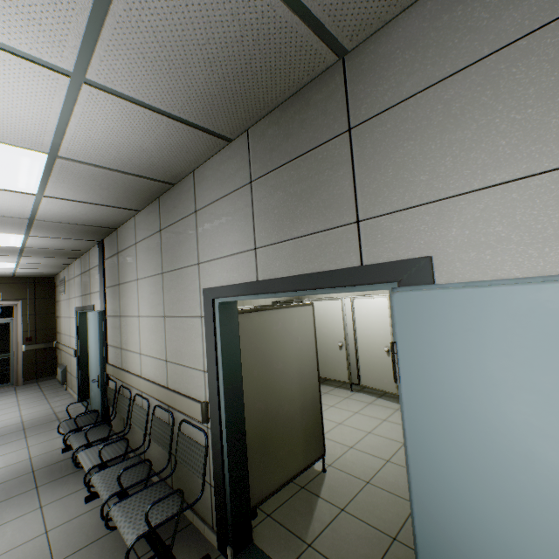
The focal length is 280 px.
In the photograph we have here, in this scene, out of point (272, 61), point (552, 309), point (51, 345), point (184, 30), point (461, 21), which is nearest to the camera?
point (552, 309)

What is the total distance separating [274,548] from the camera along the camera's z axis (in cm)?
232

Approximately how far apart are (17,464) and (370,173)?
5.78m

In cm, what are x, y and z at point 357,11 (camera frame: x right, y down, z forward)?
(34, -118, 123)

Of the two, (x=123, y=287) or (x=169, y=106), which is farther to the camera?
(x=123, y=287)

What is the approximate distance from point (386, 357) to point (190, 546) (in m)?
3.95

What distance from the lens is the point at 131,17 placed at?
1185 millimetres

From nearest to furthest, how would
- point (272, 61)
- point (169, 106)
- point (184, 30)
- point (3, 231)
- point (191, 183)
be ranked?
point (184, 30) < point (272, 61) < point (169, 106) < point (191, 183) < point (3, 231)

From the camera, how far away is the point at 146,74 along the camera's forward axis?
4.85 ft

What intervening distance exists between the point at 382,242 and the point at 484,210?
1.34ft

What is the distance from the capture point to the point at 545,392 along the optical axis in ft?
2.76

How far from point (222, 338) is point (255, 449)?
3.75ft

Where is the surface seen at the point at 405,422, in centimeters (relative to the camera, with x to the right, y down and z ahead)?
(53, 60, 117)

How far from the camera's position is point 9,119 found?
1736mm

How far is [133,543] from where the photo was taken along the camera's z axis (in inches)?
75.6

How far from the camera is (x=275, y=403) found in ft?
9.28

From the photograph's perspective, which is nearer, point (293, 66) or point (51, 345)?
point (293, 66)

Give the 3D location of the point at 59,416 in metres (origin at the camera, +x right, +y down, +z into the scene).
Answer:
(-4.45, 2.77, 5.66)

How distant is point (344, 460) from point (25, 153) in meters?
4.40

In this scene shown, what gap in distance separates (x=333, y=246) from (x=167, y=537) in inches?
117

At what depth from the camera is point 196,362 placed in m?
2.61

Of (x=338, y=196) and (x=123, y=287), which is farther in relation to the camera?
(x=123, y=287)

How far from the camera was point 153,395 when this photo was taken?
3.25m
